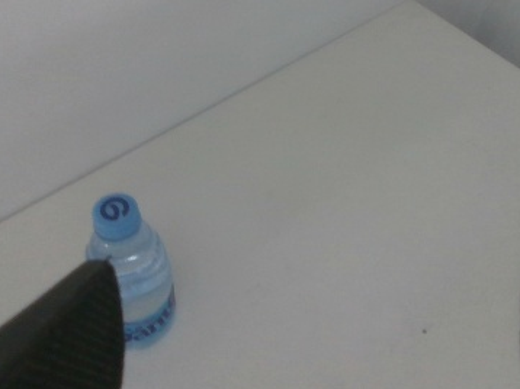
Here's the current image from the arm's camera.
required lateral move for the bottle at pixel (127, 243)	Left
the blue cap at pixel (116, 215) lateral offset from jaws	Left: 135 millimeters
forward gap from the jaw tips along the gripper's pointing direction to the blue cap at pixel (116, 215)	322 millimeters
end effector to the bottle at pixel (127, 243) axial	311 millimeters
